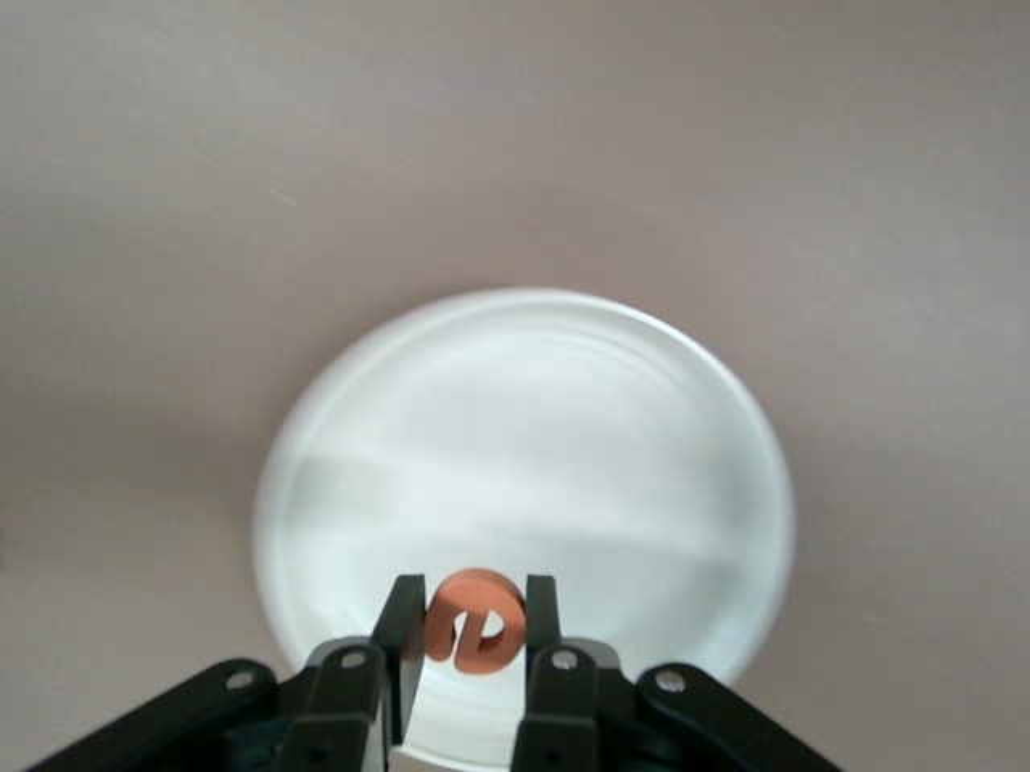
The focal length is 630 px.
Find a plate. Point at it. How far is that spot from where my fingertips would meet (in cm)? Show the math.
Where the fingertips would meet: pixel (478, 615), depth ≈ 16.4 cm
Plate: pixel (517, 433), depth ≈ 24.5 cm
Ahead = object depth - fingertip depth = 24.5 - 16.4 = 8.1 cm
Right of the fingertips ≈ 1.0 cm
Down from the fingertips ≈ -4.2 cm
Total distance = √(ahead² + right² + down²) = √(8.1² + 1.0² + (-4.2)²) = 9.2 cm
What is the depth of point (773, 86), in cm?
23.0
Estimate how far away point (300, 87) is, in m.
0.22
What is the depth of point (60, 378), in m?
0.23
